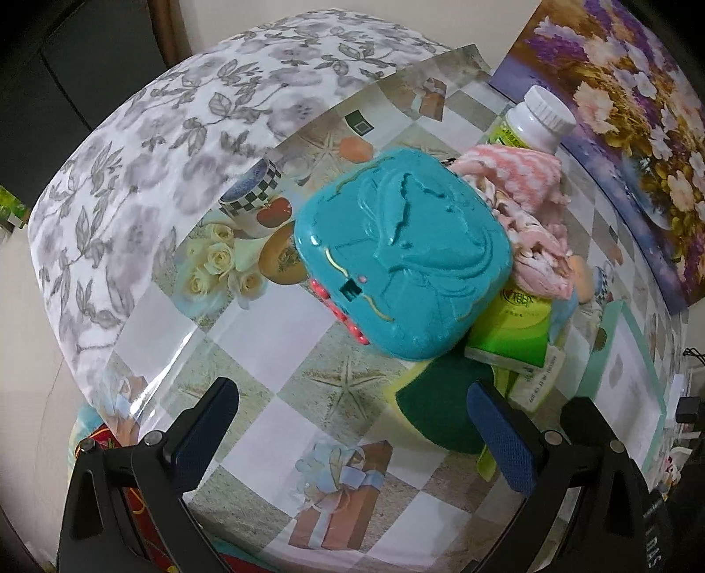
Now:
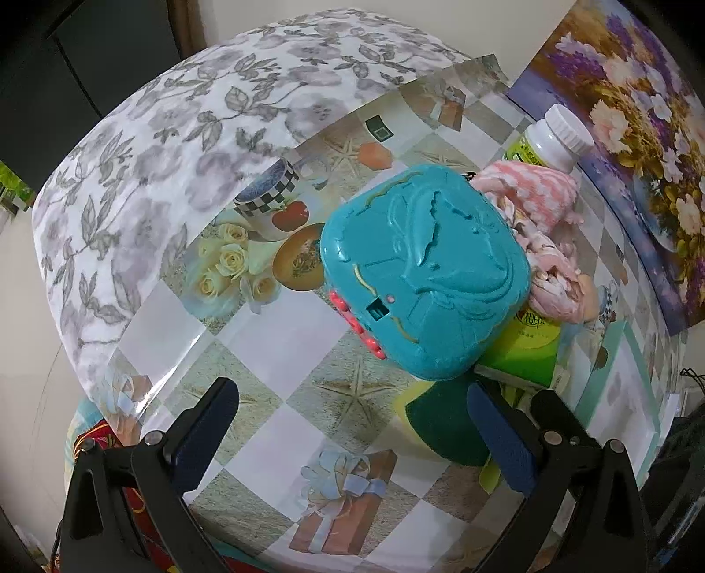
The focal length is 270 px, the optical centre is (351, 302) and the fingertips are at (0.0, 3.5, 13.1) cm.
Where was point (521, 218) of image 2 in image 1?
[503, 198]
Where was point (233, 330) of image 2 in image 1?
[223, 326]
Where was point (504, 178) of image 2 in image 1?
[483, 160]
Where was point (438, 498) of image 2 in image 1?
[437, 489]
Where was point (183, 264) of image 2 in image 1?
[174, 265]
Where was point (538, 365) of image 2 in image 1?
[530, 345]
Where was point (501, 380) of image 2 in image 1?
[492, 363]
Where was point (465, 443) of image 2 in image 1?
[460, 432]
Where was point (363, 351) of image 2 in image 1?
[351, 341]
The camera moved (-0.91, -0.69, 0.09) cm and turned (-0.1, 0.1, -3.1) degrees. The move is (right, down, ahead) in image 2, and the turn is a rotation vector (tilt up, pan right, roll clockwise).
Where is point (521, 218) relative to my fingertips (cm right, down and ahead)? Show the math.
In image 1: (503, 198)
Lens distortion: too large to triangulate
Estimated depth ≈ 14.0 cm
Right of the camera ≈ 10.8 cm
Down from the camera ≈ -5.4 cm
From the fingertips = (right, down, depth) − fingertips = (10.8, -5.4, 14.0) − (0.0, 3.5, 13.1) = (10.8, -8.9, 0.9) cm
Between the fingers? no
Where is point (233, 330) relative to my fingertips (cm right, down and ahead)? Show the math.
In image 1: (223, 326)
Lens distortion: too large to triangulate
Estimated depth ≈ 16.3 cm
Right of the camera ≈ -7.6 cm
Down from the camera ≈ 1.8 cm
From the fingertips = (right, down, depth) − fingertips = (-7.6, 1.8, 16.3) − (0.0, 3.5, 13.1) = (-7.6, -1.7, 3.2) cm
Between the fingers? no
